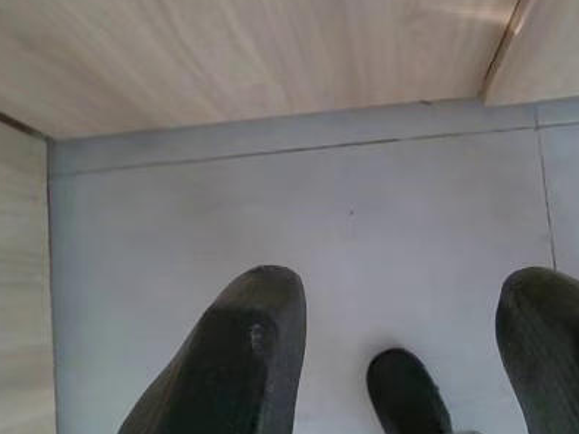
1. Say which is more distant from the camera: pixel <323, 223> or pixel <569, 307>. Answer in a sentence.
Of pixel <323, 223> and pixel <569, 307>, the camera is farther from pixel <323, 223>.
2. Camera-to-pixel <493, 141> range? Answer in a sentence.
In this image, the depth of pixel <493, 141> is roughly 0.67 m.
3. distance from camera to pixel <8, 63>? Answer in a sentence.
Measured from the camera, pixel <8, 63> is 0.53 m away.
